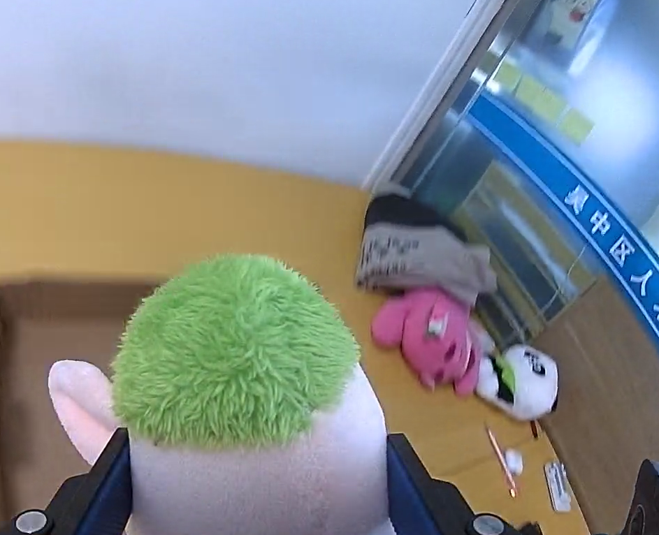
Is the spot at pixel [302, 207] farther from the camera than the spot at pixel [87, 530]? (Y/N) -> Y
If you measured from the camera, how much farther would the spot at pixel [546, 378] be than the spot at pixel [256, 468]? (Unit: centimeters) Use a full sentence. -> Seen from the camera, the spot at pixel [546, 378] lies further off than the spot at pixel [256, 468] by about 63.7 cm.
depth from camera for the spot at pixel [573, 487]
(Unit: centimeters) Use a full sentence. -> Measured from the camera, the spot at pixel [573, 487] is 72.3 cm away.
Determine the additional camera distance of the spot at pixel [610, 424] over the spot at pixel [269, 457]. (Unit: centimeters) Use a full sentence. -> The camera's distance to the spot at pixel [610, 424] is greater than its distance to the spot at pixel [269, 457] by 60.7 cm.
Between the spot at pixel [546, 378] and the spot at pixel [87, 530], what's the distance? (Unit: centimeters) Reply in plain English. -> Straight-line distance, the spot at pixel [546, 378] to the spot at pixel [87, 530]: 82.3 cm.
